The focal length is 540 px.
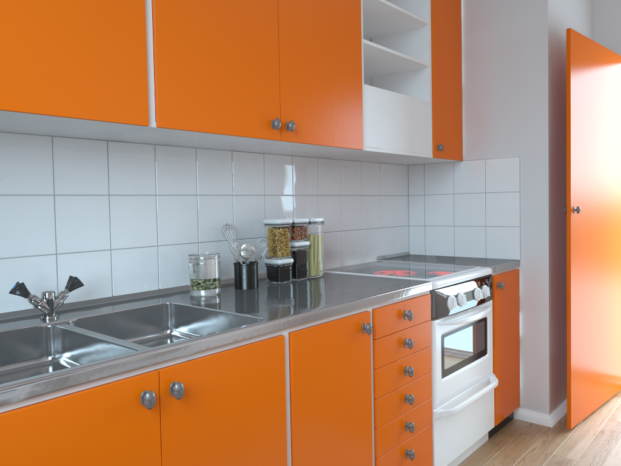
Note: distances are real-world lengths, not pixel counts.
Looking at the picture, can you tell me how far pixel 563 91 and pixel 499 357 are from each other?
149cm

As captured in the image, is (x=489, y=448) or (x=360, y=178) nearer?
(x=489, y=448)

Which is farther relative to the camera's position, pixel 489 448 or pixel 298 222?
pixel 489 448

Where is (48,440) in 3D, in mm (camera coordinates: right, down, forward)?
(-465, 404, 1019)

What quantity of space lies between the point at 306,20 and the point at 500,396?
2016 millimetres

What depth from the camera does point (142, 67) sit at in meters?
1.52

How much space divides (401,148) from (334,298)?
1063 millimetres

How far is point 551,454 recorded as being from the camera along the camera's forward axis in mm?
2490

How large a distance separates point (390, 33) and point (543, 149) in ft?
3.31

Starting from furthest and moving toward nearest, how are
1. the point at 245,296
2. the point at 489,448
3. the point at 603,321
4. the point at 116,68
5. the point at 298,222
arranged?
1. the point at 603,321
2. the point at 489,448
3. the point at 298,222
4. the point at 245,296
5. the point at 116,68

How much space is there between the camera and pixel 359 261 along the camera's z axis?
293 centimetres

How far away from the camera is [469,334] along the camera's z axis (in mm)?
2424

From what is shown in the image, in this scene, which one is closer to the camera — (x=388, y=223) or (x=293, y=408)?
(x=293, y=408)

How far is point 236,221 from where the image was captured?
2262 millimetres

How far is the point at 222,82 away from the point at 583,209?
6.84 feet

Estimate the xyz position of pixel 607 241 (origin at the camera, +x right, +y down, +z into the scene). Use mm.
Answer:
(1788, 81, 3070)

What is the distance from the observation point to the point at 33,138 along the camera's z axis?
164 centimetres

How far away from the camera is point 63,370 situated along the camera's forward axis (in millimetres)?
1054

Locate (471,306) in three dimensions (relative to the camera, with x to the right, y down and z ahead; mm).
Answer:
(786, 351, 2384)

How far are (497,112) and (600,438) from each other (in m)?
1.73

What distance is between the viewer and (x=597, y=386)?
9.79 ft

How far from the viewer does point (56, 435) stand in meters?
1.03

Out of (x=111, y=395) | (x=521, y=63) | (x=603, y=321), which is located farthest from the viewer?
(x=603, y=321)
